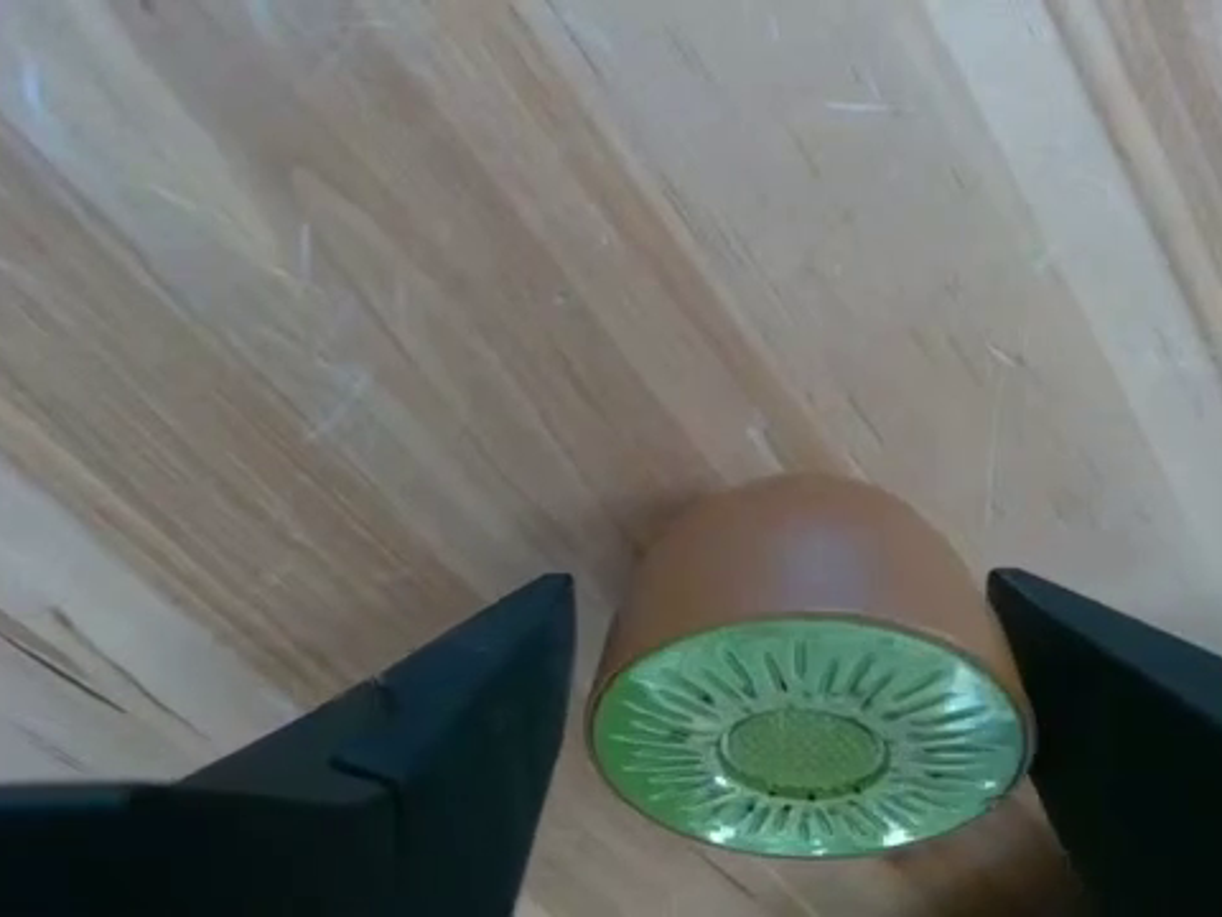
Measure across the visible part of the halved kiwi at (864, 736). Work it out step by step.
True span ≈ 4.6 cm
Edge pixels: (594, 736), (1024, 736)
Apparent span = 1024 − 594 = 430 px
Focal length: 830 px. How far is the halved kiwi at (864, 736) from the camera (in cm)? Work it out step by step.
Depth = focal length × true span / apparent span = 830 × 4.6 / 430 = 8.9 cm
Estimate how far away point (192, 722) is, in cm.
11.7
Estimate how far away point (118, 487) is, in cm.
10.3
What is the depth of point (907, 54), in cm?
9.7
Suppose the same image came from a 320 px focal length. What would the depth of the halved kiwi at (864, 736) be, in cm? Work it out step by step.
Depth = focal length × true span / apparent span = 320 × 4.6 / 430 = 3.4 cm
